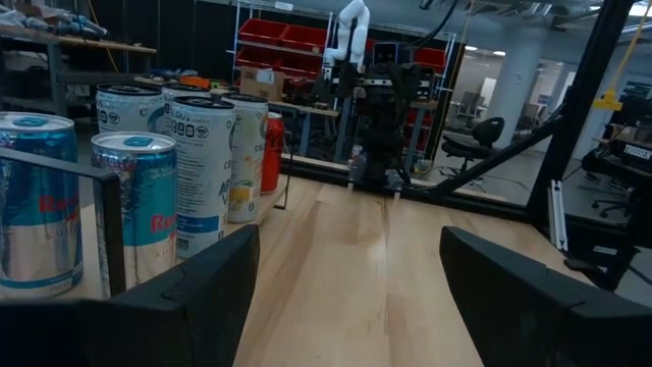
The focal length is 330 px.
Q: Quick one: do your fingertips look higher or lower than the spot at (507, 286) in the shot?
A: higher
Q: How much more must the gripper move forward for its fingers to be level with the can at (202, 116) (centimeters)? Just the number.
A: 19.1
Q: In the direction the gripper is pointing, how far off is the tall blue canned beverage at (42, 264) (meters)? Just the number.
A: 0.111
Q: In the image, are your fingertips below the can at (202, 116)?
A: yes
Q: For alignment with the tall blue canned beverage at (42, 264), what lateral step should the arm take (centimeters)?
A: 22.3 left
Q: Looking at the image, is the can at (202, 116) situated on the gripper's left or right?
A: left
